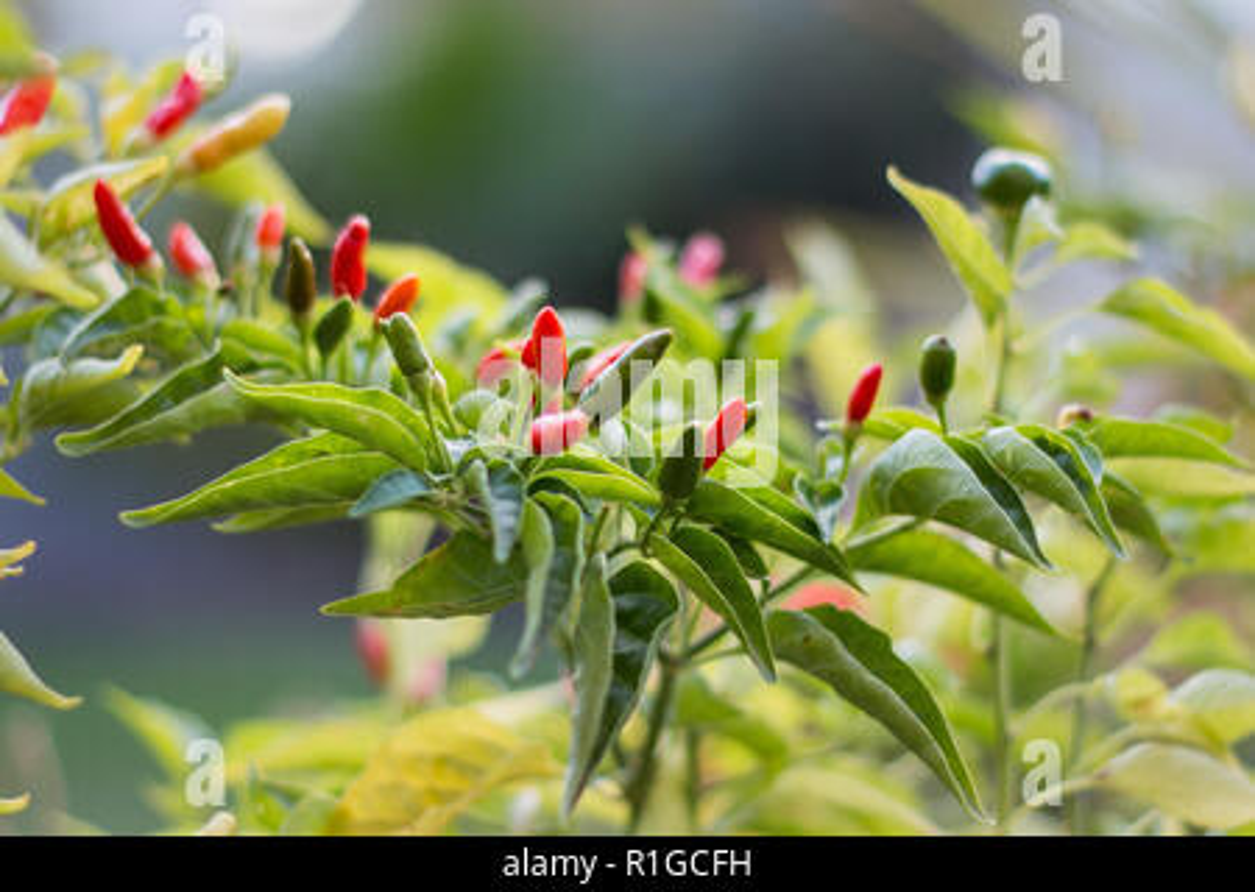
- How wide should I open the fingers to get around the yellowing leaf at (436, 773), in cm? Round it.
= 3
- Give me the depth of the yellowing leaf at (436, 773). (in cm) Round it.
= 51
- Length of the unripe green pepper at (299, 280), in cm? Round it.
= 2
